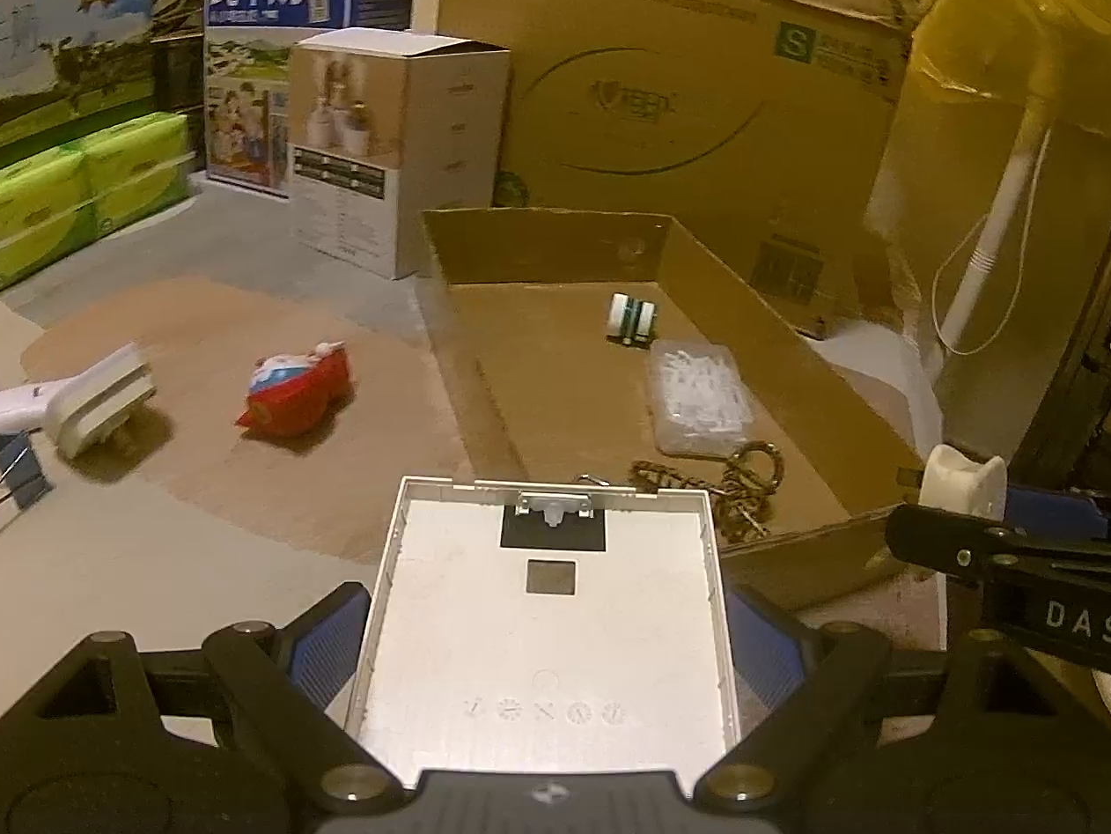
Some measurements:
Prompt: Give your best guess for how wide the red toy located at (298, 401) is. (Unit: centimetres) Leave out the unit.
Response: 4.5

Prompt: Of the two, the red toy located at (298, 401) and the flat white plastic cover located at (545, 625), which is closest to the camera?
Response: flat white plastic cover

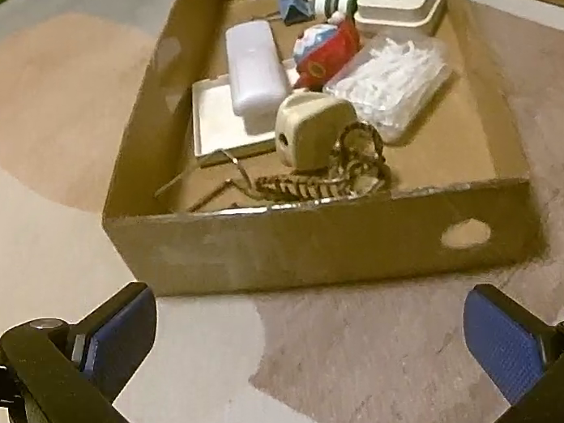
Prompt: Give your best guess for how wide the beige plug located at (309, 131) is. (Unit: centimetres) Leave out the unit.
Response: 4.1

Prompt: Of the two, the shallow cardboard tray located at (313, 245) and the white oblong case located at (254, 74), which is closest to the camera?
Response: shallow cardboard tray

